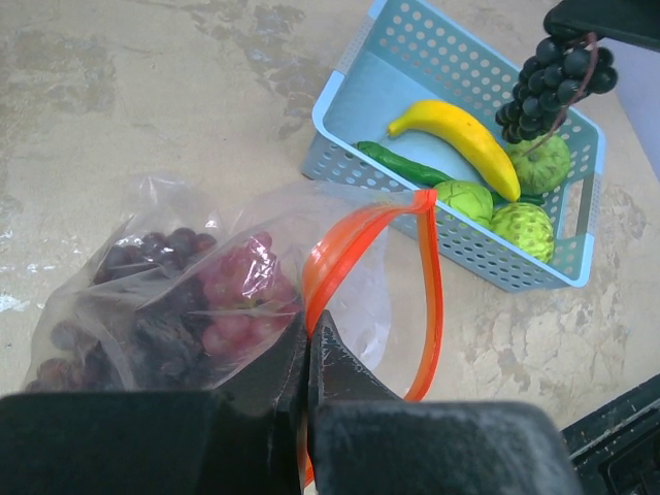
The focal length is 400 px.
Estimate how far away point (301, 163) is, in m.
0.396
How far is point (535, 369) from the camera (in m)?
0.426
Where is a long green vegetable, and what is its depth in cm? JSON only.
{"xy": [416, 172], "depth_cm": 41.9}
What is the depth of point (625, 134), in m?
0.611
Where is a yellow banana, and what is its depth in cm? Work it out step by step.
Location: (436, 118)
Opposite edges: (406, 112), (515, 171)
Size in the image = √((515 − 406)² + (171 − 112)²) = 124 px
Actual size ≈ 13.6 cm
Depth = focal length × actual size ÷ size in the image = 400 × 13.6 ÷ 124 = 43.9 cm
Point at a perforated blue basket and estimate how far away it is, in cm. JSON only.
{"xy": [408, 54], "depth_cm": 44.2}
